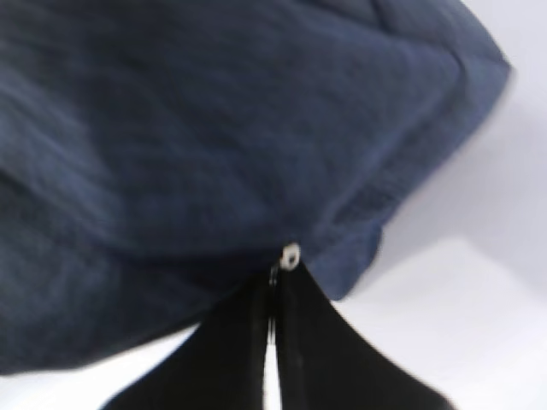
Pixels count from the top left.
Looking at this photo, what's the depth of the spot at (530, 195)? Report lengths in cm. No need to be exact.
Roughly 20 cm

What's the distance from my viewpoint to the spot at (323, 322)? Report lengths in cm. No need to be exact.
Roughly 8 cm

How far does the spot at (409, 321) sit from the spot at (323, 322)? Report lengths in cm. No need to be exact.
Roughly 14 cm

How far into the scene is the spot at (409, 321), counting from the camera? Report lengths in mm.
Roughly 202 mm

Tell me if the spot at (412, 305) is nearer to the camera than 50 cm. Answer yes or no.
Yes

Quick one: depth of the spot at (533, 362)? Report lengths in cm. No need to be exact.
Roughly 18 cm

